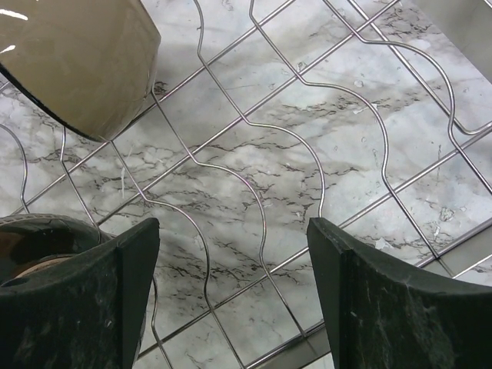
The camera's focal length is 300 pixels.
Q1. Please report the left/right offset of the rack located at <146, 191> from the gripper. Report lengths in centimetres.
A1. Left by 7.0 cm.

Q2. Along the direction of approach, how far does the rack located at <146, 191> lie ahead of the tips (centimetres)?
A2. Around 6.4 cm.

